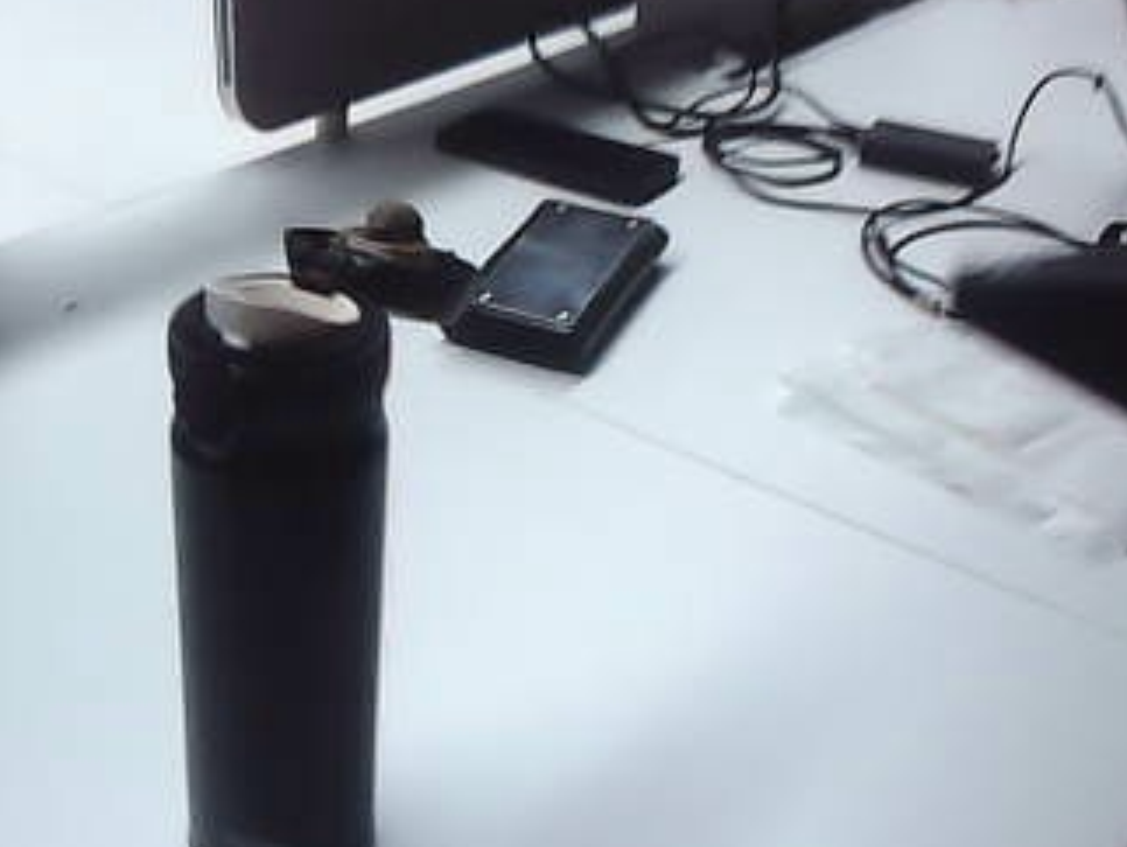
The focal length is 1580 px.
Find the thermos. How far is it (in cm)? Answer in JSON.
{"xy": [278, 593], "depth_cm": 45.1}
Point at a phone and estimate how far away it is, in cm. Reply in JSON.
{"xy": [554, 271], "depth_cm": 87.9}
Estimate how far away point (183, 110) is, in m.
1.12
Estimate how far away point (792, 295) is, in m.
0.94
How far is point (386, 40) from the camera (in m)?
1.07
